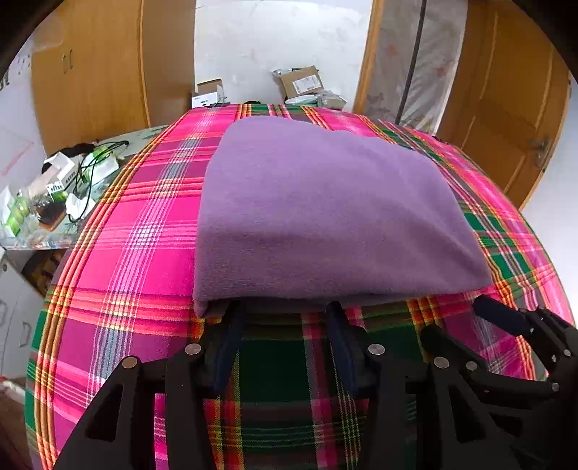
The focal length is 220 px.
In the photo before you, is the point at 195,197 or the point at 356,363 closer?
the point at 356,363

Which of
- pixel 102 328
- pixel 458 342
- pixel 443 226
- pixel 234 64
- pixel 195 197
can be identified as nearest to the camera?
pixel 458 342

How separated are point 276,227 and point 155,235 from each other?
120mm

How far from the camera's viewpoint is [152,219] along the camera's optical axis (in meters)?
0.190

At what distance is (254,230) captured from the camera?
5.02 inches

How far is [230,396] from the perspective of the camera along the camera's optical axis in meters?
0.107

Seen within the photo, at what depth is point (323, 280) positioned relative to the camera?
4.64 inches

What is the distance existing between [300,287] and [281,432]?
0.084 m

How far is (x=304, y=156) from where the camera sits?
0.186 meters

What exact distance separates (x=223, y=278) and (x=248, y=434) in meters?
0.089

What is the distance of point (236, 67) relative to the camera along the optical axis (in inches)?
36.46

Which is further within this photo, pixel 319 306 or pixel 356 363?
pixel 319 306

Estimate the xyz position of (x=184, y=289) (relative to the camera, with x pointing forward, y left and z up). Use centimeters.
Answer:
(14.9, 7.2, -2.8)

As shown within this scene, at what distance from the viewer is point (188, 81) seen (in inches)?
34.88

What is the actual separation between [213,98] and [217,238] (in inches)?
47.96

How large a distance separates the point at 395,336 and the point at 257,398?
99mm

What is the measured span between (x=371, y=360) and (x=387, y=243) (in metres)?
0.082

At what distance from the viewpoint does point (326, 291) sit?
0.117 metres

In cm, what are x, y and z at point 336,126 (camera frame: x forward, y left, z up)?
(38.7, -10.0, 23.8)

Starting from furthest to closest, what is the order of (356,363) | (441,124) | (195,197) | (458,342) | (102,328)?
(441,124) > (195,197) > (102,328) > (458,342) > (356,363)

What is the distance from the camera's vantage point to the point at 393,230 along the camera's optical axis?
0.457ft

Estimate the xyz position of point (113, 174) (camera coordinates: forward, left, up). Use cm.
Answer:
(46.3, 46.8, 20.3)

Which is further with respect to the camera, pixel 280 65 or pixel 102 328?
pixel 280 65
